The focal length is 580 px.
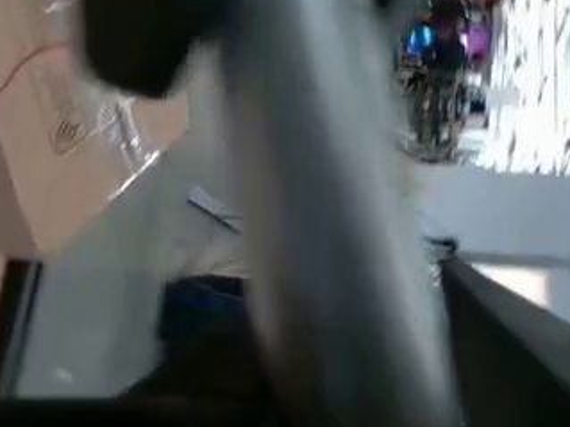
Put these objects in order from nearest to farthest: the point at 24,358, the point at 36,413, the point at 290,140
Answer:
the point at 36,413 < the point at 290,140 < the point at 24,358

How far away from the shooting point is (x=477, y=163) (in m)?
4.464

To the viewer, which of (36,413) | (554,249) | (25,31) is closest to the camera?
(36,413)

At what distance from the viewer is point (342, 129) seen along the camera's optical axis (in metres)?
0.065

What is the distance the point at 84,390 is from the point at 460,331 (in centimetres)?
221.6

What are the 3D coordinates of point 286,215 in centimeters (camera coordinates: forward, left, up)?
(6.6, 0.0, 0.0)

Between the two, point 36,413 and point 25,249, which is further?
point 25,249

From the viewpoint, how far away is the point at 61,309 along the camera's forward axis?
1951 millimetres

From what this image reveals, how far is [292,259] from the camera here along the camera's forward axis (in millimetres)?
67

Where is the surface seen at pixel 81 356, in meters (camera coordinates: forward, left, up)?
(2.073, 0.692, -0.485)

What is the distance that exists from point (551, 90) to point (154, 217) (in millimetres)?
3167

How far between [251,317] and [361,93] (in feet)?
0.103

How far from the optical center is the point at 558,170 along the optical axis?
4177 mm

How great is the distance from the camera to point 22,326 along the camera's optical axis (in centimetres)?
43.4

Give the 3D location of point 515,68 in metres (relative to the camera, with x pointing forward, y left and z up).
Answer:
(4.310, -1.781, 1.118)

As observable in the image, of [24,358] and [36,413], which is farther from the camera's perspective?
[24,358]

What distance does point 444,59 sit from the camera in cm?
465.9

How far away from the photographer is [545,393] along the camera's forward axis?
0.066m

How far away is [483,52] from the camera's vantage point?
4.449 m

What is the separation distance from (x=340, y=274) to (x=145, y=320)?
248.0 cm

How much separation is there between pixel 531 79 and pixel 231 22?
4.686 m

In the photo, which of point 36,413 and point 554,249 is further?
point 554,249

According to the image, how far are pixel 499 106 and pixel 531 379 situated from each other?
472.2cm
